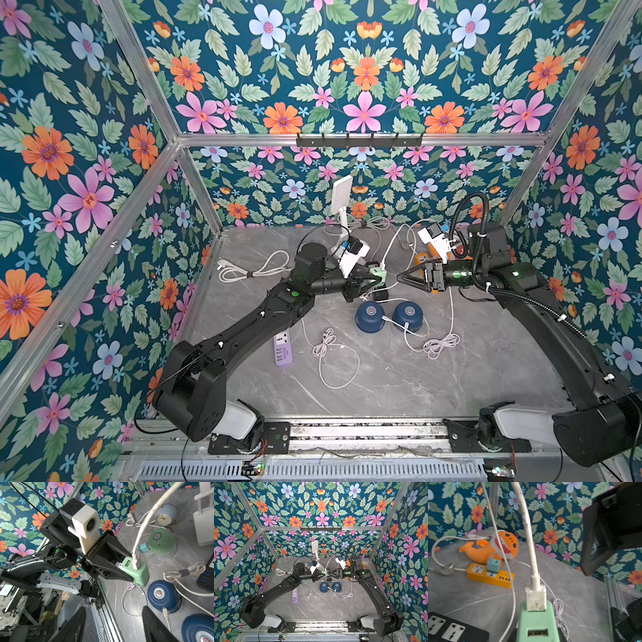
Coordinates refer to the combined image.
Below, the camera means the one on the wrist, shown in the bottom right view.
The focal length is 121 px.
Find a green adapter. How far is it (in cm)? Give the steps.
Position in the image: (538, 631)
Opposite edges: (516, 636), (559, 636)
Apparent size = 559 − 516 = 43 px
Physical size ≈ 2.4 cm
Depth = focal length × physical size ÷ apparent size = 121 × 2.4 ÷ 43 = 6.8 cm
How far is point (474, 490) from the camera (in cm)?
54.6
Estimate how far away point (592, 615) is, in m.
0.48
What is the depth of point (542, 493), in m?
0.61
